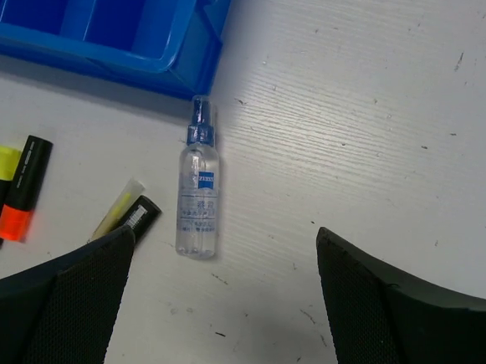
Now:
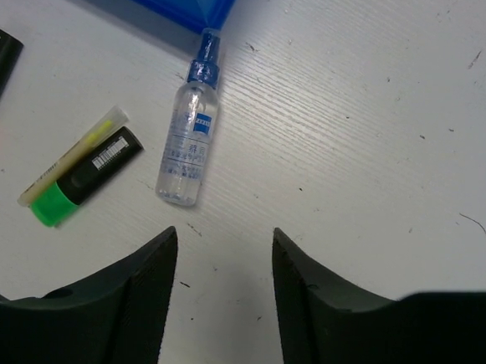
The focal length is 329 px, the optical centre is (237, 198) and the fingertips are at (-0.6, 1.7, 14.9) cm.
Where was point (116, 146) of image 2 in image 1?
[137, 215]
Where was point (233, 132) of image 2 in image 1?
[238, 181]
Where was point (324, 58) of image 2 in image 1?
[309, 95]
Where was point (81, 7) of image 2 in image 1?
[93, 102]
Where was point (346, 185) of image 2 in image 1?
[358, 209]
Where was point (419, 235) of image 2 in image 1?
[446, 246]
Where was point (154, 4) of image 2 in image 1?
[149, 86]
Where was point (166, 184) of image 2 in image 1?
[184, 241]
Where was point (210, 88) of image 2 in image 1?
[208, 146]
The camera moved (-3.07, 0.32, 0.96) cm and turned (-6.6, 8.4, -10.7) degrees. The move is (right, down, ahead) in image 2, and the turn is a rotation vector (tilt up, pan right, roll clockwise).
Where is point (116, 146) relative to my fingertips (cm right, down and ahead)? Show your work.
In image 1: (137, 215)
Lens distortion: small
Corrected for the turn = (137, 215) rotated by (6.6, -8.4, 10.7) degrees = (83, 152)
Parallax in x = 83 - 116 = -33 px
Pixels from centre = 83 - 237 = -154 px
Depth = (focal length × move right - pixels from centre × move ahead) / parallax = (329 × (-3.07) - (-154) × 0.96) / (-33) = (-1010.03 - (-147.84)) / (-33) = -862.19 / (-33) = 26.1 cm
Right of the camera = (x - centre x) × depth / focal length = (116 - 237) × 26.1 / 329 = -9.6 cm
Down from the camera = (y - centre y) × depth / focal length = (146 - 198) × 26.1 / 329 = -4.1 cm
From the fingertips = (right, down, depth) - fingertips = (-9.6, -4.1, 26.1) - (-0.6, 1.7, 14.9) = (-9.0, -5.8, 11.2) cm
Would closing now pinch that exact spot? no
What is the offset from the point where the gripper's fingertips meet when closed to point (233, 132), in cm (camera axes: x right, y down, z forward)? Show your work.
In image 1: (238, 181)
Lens distortion: small
Corrected for the turn = (238, 181) rotated by (6.6, -8.4, 10.7) degrees = (196, 138)
Parallax in x = 196 - 233 = -37 px
Pixels from centre = 196 - 237 = -41 px
Depth = (focal length × move right - pixels from centre × move ahead) / parallax = (329 × (-3.07) - (-41) × 0.96) / (-37) = (-1010.03 - (-39.36)) / (-37) = -970.67 / (-37) = 26.2 cm
Right of the camera = (x - centre x) × depth / focal length = (233 - 237) × 26.2 / 329 = -0.3 cm
Down from the camera = (y - centre y) × depth / focal length = (132 - 198) × 26.2 / 329 = -5.3 cm
From the fingertips = (right, down, depth) - fingertips = (-0.3, -5.3, 26.2) - (-0.6, 1.7, 14.9) = (0.3, -7.0, 11.3) cm
Would closing now pinch that exact spot? no
